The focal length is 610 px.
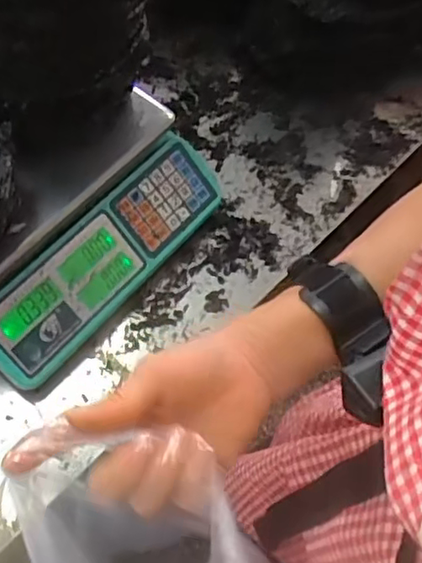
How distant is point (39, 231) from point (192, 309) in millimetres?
195

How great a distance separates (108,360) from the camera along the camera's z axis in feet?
2.163

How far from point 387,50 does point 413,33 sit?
39 mm

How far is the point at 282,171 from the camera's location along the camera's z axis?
0.803 meters

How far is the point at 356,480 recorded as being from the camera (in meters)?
0.421

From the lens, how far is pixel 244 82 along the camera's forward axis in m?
0.867

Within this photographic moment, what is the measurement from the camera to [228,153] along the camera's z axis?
80.7 centimetres

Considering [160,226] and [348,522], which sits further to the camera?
[160,226]

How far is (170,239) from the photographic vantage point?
0.693m

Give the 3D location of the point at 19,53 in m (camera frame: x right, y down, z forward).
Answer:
(-0.167, -0.199, 0.519)

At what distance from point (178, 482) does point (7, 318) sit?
0.334 m

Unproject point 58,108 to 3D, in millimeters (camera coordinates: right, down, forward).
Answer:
(-148, -166, 579)

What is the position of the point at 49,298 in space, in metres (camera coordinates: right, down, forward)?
(-0.167, 0.017, 0.617)

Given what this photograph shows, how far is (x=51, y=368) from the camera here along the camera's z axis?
615 millimetres

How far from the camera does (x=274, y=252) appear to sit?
0.747 metres

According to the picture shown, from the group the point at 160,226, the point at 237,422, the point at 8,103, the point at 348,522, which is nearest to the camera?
the point at 237,422

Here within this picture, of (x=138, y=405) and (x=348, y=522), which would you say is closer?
(x=138, y=405)

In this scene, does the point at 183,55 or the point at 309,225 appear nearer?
the point at 309,225

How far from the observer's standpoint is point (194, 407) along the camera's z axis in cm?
34.2

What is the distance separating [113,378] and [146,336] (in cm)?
6.1

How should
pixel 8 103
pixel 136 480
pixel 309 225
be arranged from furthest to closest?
pixel 309 225 → pixel 8 103 → pixel 136 480

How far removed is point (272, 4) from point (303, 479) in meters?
0.652

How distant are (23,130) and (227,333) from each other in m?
0.339
